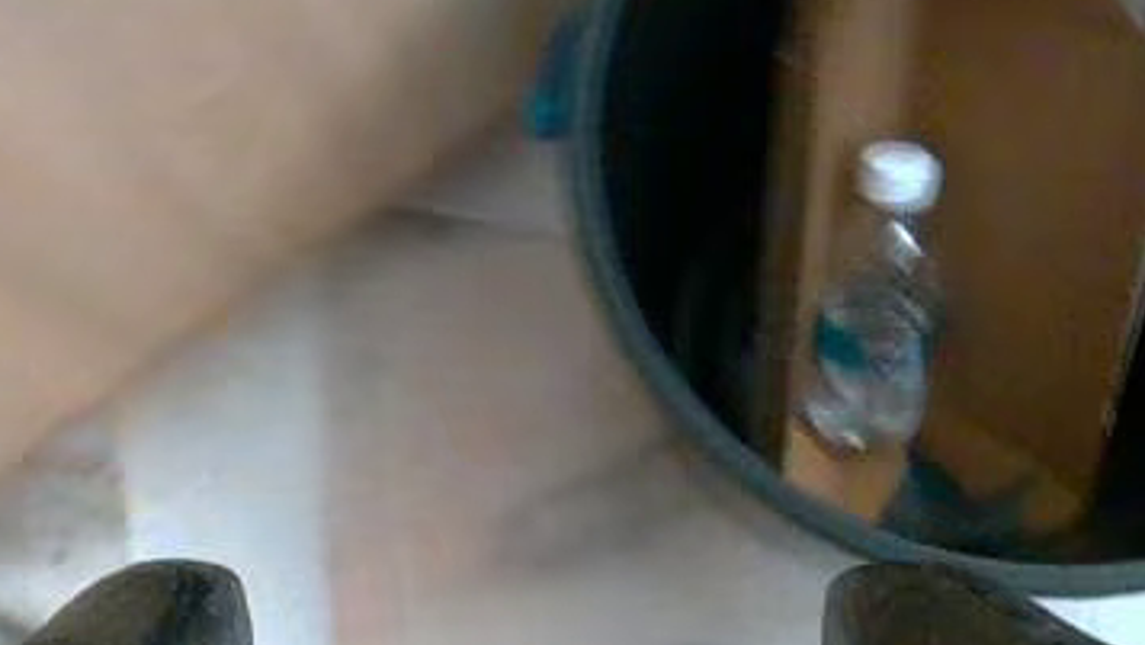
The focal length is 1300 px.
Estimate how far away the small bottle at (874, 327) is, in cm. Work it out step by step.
Real size: about 13.9 cm
Endpoints: (857, 450), (901, 142)
Size in the image = sqrt((901 - 857)^2 + (450 - 142)^2) = 311 px
Depth = focal length * real size / size in the image = 1300 * 13.9 / 311 = 58.1 cm
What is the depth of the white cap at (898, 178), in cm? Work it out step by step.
Real size: about 3.4 cm
Endpoints: (857, 178), (941, 178)
Size in the image = 941 - 857 = 84 px
Depth = focal length * real size / size in the image = 1300 * 3.4 / 84 = 52.6 cm
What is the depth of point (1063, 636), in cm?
7.7
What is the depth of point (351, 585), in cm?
69.4
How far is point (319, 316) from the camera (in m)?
0.722
